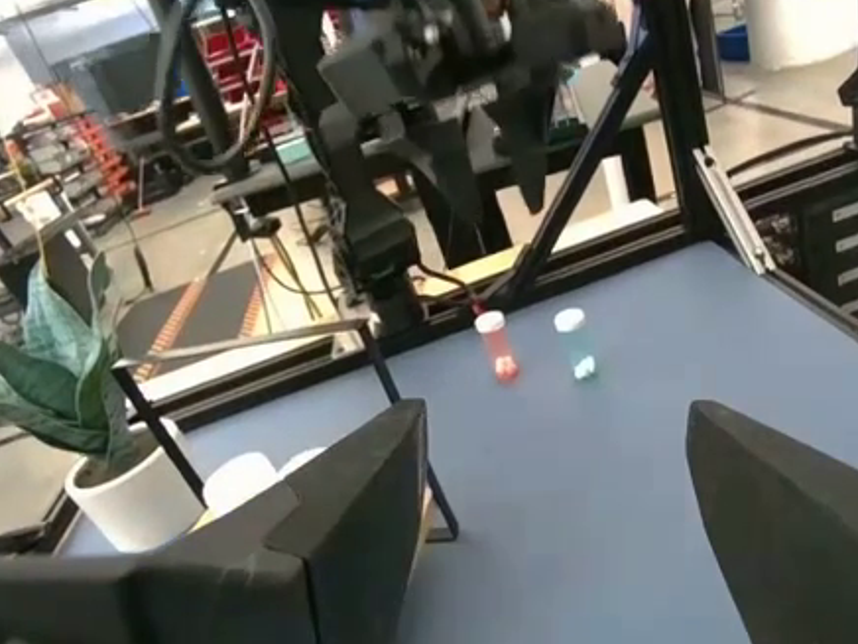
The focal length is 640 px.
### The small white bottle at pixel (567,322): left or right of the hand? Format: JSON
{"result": "right"}

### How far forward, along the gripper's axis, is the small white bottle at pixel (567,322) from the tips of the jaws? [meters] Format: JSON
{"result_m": 0.423}

